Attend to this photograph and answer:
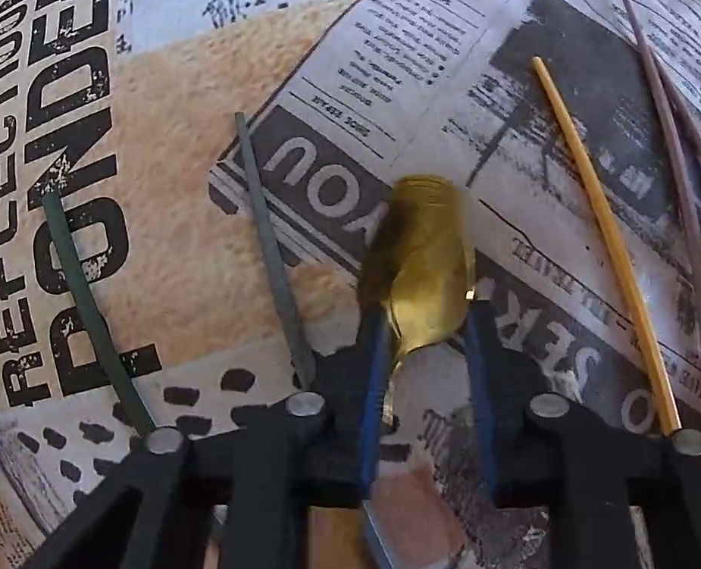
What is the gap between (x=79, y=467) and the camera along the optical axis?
128 mm

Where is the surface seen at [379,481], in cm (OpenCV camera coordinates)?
(0.6, 5.8, 12.9)

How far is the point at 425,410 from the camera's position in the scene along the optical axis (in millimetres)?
132

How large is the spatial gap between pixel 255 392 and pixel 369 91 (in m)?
0.101

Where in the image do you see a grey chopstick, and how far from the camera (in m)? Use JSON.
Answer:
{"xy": [273, 242], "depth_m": 0.136}

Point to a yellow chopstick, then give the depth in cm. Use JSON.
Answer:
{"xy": [614, 240], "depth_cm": 13.1}

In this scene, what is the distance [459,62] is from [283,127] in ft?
0.213

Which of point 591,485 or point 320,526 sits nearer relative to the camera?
point 591,485

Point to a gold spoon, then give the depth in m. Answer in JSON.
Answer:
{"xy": [424, 258], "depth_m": 0.122}

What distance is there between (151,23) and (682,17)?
237 millimetres

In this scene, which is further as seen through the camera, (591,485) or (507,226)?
(507,226)

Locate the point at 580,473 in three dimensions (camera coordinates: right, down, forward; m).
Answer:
(0.035, 0.033, 0.065)

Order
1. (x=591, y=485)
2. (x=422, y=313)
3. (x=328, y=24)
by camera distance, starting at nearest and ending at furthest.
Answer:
(x=591, y=485) < (x=422, y=313) < (x=328, y=24)

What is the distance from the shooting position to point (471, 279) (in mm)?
128

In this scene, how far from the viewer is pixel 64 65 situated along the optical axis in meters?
0.145

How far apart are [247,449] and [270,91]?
113 mm

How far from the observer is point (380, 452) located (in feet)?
0.427

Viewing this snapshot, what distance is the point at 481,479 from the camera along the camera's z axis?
129 millimetres

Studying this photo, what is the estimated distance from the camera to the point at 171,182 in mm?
139

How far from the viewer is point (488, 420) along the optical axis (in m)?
0.085
